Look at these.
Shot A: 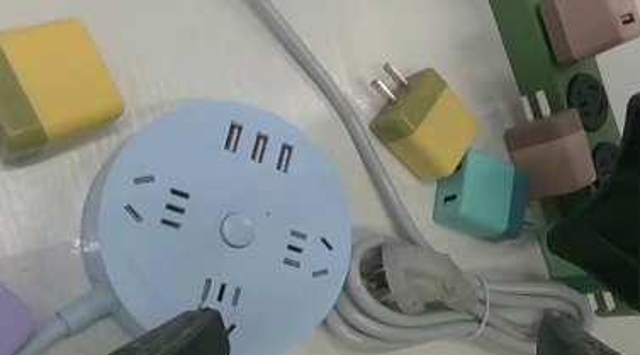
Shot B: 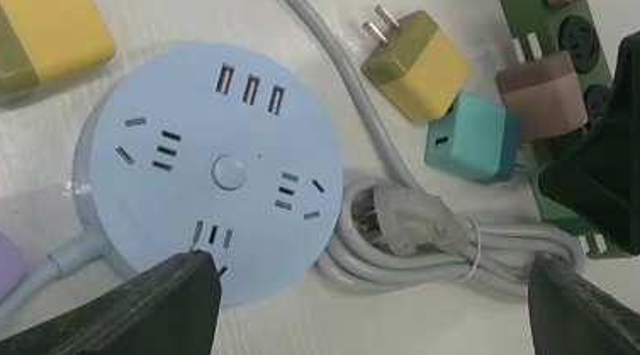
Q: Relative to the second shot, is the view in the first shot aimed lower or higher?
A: higher
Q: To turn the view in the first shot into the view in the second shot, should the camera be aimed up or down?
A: down
